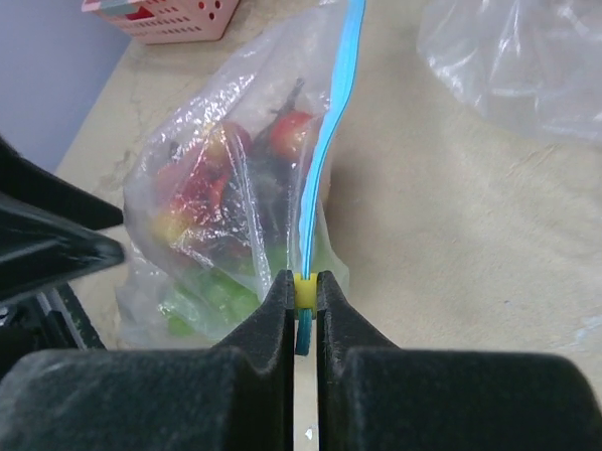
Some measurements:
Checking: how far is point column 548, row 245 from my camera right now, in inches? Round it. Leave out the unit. 8
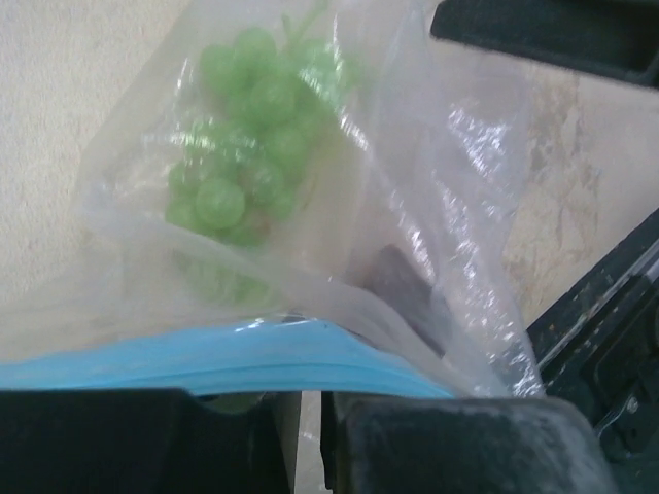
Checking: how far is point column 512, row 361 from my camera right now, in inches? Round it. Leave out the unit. 10
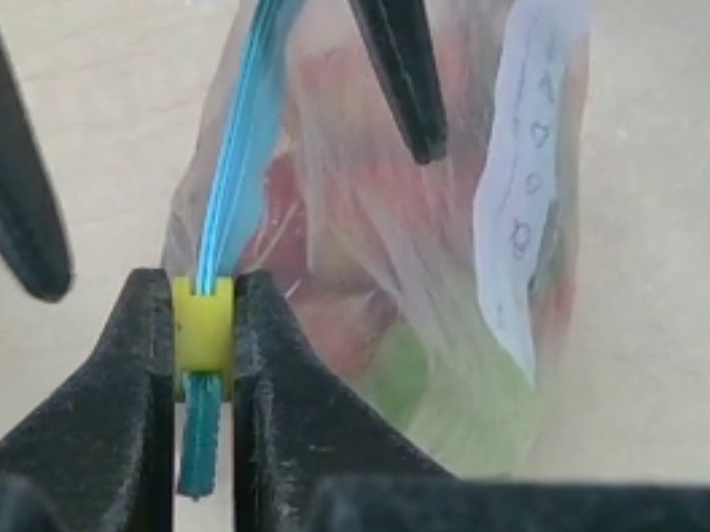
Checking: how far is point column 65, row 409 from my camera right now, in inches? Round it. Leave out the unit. 4
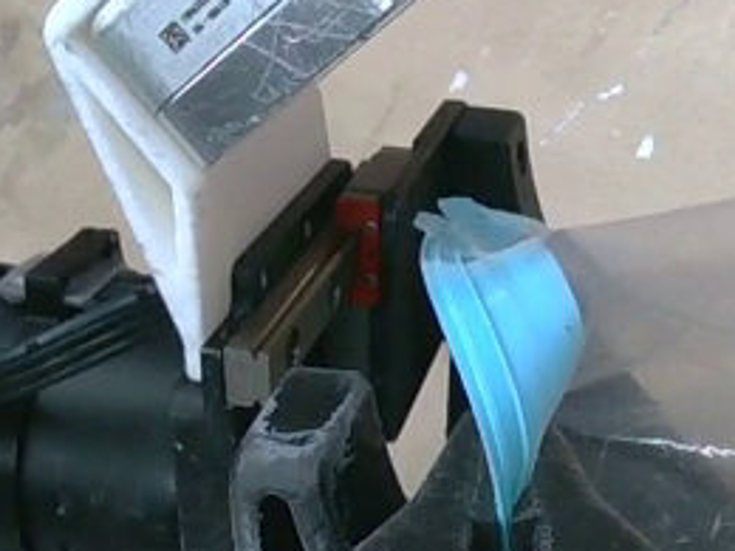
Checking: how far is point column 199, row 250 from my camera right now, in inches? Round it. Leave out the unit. 6
